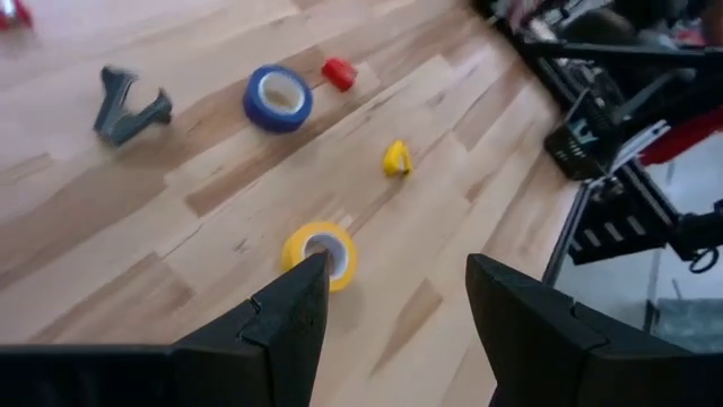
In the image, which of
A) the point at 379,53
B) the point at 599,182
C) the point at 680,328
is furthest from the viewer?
the point at 680,328

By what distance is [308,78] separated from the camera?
401 mm

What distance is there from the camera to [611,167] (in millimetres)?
574

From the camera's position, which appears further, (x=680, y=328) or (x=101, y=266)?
(x=680, y=328)

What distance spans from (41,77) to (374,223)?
0.971 feet

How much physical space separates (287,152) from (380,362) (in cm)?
21.3

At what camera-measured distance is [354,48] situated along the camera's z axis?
45.4 centimetres

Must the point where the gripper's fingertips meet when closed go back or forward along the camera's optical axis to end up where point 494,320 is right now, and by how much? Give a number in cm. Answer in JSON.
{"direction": "back", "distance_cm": 2.5}

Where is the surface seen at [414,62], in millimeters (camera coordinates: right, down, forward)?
(69, -199, 506)

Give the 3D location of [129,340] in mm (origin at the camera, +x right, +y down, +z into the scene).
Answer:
(-157, 90, 243)

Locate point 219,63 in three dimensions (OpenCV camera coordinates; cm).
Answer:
(-13.9, -13.7, 35.1)

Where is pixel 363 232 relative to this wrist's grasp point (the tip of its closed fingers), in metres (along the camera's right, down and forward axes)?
(-0.011, 0.007, 0.257)

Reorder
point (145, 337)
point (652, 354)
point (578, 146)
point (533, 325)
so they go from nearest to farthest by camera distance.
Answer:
1. point (652, 354)
2. point (533, 325)
3. point (145, 337)
4. point (578, 146)

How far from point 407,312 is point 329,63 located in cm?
27.6

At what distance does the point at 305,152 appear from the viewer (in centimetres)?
36.5

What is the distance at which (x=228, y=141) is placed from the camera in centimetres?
32.8

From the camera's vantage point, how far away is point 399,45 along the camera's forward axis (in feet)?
1.649

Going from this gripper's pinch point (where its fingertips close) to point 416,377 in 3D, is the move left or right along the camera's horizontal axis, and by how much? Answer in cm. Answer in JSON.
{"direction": "right", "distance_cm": 3.9}

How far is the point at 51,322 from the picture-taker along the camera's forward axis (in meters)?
0.226

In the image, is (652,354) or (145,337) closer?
(652,354)

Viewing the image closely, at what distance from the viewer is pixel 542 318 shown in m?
0.066

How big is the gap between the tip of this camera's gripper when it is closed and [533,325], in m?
0.047

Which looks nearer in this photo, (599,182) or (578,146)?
(578,146)

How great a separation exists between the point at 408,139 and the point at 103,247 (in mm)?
323

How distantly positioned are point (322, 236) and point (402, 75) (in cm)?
27.3

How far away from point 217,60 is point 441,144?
0.909 feet

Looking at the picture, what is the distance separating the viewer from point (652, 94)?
25.06 inches
